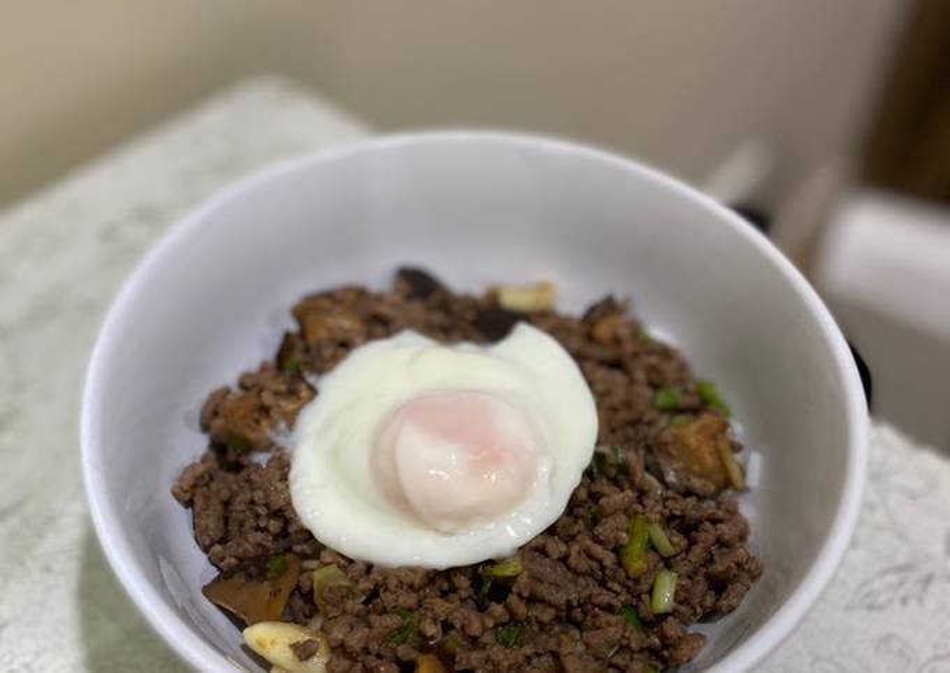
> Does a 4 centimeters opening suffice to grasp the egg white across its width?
Nope
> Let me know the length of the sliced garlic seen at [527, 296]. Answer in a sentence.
It comes to about 1.9 centimeters.
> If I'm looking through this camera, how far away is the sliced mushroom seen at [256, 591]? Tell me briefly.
About 36.4 centimeters.
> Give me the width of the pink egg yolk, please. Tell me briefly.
Just about 4.2 centimeters.
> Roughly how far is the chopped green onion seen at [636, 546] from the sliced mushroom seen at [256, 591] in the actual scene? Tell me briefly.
Around 9.7 centimeters.
